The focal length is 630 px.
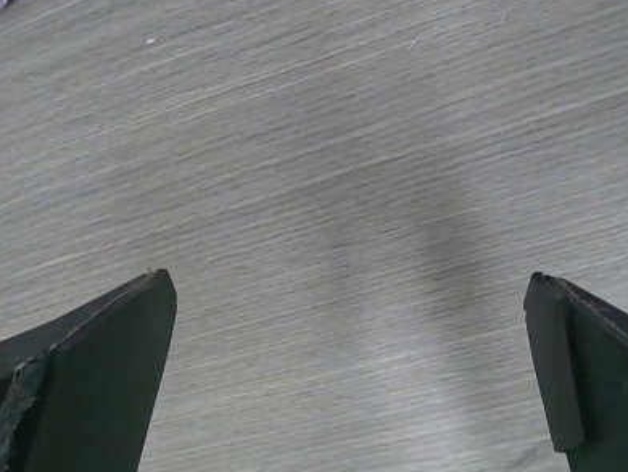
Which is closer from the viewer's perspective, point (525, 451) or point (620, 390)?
point (620, 390)

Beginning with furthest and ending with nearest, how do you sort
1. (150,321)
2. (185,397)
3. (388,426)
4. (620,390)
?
(185,397) > (388,426) > (150,321) > (620,390)

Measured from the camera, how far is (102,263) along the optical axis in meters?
0.312

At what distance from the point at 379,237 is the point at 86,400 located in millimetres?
181

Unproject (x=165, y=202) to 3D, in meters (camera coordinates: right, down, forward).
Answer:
(-0.069, -0.016, 0.301)

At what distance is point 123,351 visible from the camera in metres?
0.122

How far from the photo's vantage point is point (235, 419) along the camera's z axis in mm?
296

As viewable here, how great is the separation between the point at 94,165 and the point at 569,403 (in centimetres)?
25.4

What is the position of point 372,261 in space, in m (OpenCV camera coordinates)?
(0.026, 0.011, 0.275)

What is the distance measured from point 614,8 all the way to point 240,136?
16.8 centimetres

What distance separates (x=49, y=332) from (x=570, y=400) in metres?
0.096

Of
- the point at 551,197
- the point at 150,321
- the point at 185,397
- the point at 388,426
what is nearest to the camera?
the point at 150,321

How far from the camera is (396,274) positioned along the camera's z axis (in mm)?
273

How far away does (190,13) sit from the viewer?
294mm

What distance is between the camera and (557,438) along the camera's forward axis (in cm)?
13.0

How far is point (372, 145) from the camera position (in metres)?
0.273

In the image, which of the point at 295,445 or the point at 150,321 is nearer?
the point at 150,321

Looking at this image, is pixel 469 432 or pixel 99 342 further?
pixel 469 432

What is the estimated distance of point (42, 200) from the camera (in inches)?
12.57

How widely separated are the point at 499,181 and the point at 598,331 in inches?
6.30

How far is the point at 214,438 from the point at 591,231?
192 millimetres

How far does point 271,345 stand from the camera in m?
0.290

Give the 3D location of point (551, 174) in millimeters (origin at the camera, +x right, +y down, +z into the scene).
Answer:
(98, -25, 253)
